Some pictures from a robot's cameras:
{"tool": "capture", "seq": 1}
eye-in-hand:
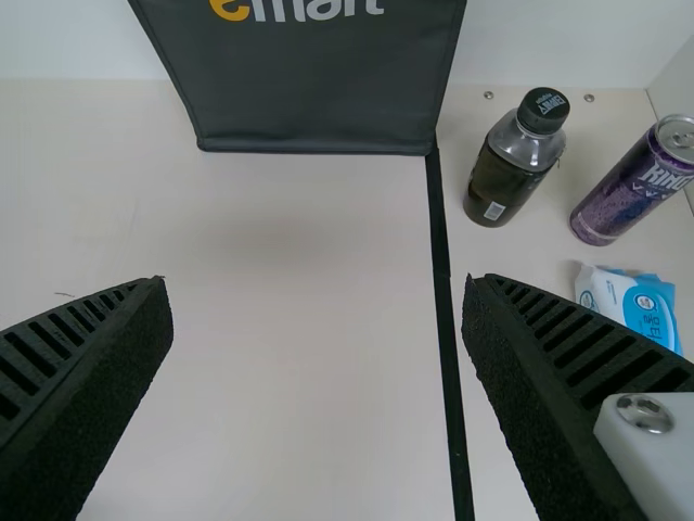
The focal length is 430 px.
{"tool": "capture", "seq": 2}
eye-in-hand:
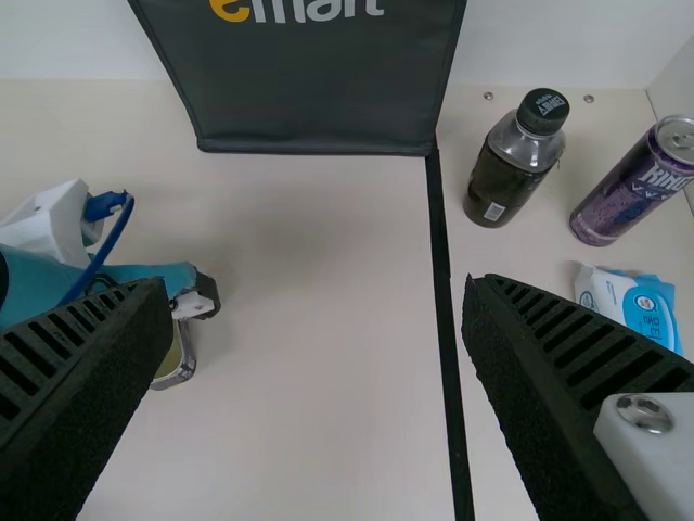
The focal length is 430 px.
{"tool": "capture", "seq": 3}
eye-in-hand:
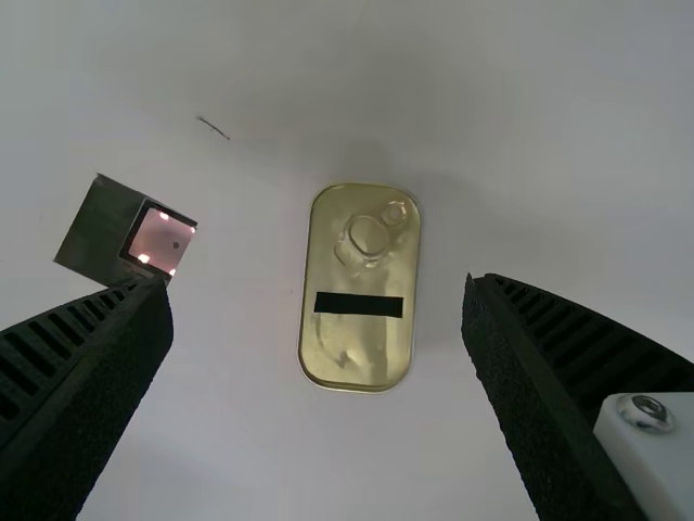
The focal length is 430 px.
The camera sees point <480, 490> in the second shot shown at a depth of 0.39m.
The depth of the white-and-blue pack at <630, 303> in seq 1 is 0.42m.
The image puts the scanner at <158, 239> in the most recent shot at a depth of 0.27m.
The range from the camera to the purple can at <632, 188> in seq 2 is 0.41m.
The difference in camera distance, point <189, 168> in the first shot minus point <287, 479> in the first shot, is 0.15m.
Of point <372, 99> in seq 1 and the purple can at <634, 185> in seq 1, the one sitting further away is point <372, 99> in seq 1.
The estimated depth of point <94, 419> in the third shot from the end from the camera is 0.08m.
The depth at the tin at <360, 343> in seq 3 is 0.26m.
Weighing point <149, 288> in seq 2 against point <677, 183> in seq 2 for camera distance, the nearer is point <149, 288> in seq 2.
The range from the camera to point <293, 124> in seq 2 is 0.51m.
